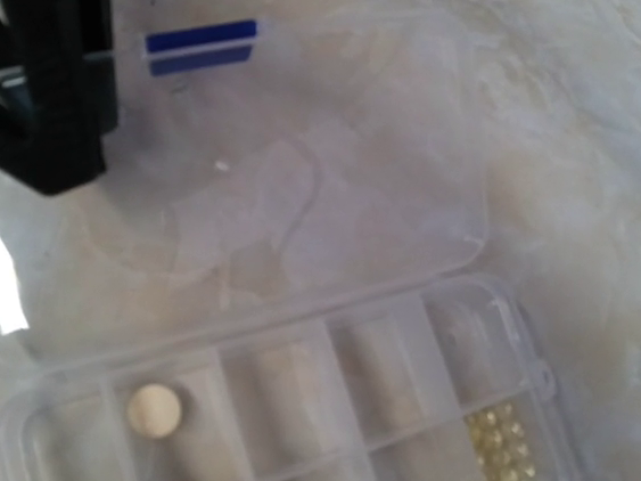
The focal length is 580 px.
Q: Has the spot at (569, 300) got more than 10 centimeters of space between it and the camera? Return a boolean.
A: true
Q: From where this photo was taken, how far away is the spot at (363, 145), in centimetres? No need to be exact.
A: 18
Q: So is the spot at (408, 67) further from the camera than 9 centimeters, would you say? Return a boolean.
A: true
Q: Camera-to-spot at (556, 292) range, in centimetres? No need to be exact.
A: 18
Q: How far is the spot at (363, 145) from the spot at (424, 477), in centimetres? No need to be exact.
A: 10
Q: Can you tell me which is farther away, the spot at (292, 3) or the spot at (424, 477)?
A: spot at (292, 3)
Q: Let me know the depth of the spot at (624, 286). Answer in centimetres. No need to be exact.
A: 18
